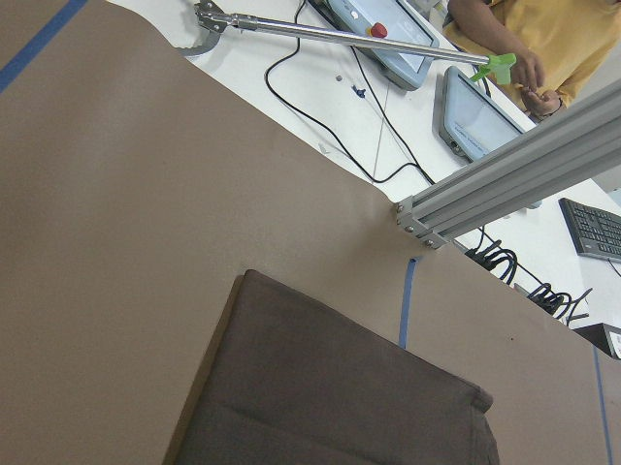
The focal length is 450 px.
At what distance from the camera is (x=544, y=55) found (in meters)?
1.353

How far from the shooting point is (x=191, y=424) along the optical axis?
305 millimetres

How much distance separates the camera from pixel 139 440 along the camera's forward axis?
283mm

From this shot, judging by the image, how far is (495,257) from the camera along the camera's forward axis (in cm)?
70.9

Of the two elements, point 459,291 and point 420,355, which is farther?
point 459,291

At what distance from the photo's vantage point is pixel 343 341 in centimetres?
40.8

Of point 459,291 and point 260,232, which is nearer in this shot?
point 260,232

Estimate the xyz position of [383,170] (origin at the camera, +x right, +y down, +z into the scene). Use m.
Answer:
(0.116, -0.104, 0.721)

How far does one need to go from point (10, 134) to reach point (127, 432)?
213 millimetres

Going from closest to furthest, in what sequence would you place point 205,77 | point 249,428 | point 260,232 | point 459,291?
point 249,428
point 260,232
point 205,77
point 459,291

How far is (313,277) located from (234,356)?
0.362ft

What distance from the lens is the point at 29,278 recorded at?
28.0cm

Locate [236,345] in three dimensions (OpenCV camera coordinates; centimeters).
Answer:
(-5.7, 8.4, 34.5)

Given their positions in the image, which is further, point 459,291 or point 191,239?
point 459,291

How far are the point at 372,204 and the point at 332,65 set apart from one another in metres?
0.346

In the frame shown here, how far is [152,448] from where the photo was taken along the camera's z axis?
0.286 m

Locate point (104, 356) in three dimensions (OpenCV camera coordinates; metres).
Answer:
(-0.133, 0.078, 0.289)

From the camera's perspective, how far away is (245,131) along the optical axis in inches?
17.02

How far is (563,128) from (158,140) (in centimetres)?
34.0

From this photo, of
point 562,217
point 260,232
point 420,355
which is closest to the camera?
point 260,232

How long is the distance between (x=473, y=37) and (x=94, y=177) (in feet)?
4.108

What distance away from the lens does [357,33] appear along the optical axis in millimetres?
766

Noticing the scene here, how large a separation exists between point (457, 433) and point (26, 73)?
491 mm
